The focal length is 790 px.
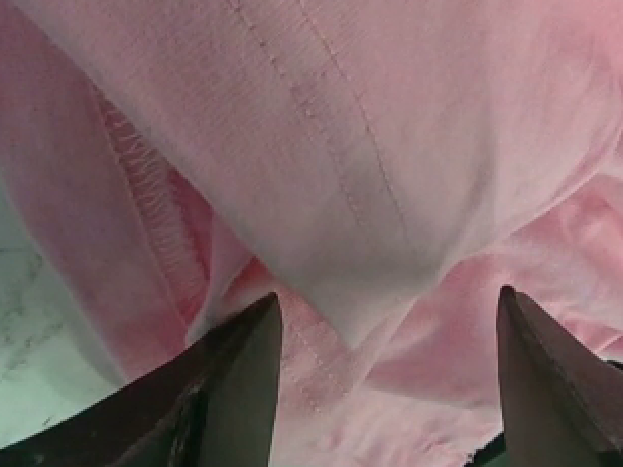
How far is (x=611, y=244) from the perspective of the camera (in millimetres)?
202

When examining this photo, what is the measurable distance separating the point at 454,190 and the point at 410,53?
0.03 metres

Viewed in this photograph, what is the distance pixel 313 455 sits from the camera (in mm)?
239

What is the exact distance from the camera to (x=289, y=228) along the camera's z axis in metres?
0.11

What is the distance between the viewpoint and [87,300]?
0.13m

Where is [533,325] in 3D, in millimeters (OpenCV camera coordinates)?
(34, 14, 119)

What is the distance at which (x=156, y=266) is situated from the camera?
5.11 inches

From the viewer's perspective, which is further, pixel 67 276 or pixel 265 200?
pixel 67 276

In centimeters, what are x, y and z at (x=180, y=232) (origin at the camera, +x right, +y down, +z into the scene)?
(-2.0, 0.0, 12.6)

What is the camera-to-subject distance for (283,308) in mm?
147

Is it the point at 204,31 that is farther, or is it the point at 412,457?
the point at 412,457

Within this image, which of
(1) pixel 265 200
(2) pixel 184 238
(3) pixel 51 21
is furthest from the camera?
(2) pixel 184 238

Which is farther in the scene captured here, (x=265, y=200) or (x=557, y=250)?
(x=557, y=250)

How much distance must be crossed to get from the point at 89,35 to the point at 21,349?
3.34 inches

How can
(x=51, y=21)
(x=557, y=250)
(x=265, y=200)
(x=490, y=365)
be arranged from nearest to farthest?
1. (x=51, y=21)
2. (x=265, y=200)
3. (x=557, y=250)
4. (x=490, y=365)

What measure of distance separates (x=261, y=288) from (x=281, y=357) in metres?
0.02

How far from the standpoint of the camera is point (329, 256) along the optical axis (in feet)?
0.39

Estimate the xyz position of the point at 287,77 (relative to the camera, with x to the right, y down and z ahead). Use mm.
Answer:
(-3, -19, 94)

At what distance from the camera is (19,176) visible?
0.12m

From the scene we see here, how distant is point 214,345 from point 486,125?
0.05 metres

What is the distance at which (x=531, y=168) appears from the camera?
139 mm

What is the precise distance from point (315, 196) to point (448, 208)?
29 mm

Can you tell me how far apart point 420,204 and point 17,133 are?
58 millimetres
